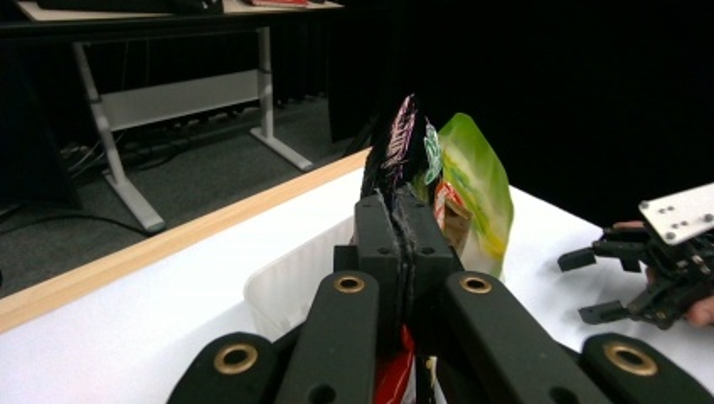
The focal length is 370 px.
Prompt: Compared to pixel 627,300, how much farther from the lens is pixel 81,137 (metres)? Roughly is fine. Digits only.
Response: 1.31

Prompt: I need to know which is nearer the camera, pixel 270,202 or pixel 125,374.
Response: pixel 125,374

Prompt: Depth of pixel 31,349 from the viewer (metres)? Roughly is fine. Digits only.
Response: 0.31

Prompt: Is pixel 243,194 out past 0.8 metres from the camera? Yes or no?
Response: Yes.

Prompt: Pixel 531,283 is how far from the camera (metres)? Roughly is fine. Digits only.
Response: 0.44

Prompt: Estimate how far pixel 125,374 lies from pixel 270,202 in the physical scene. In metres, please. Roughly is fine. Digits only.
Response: 0.28

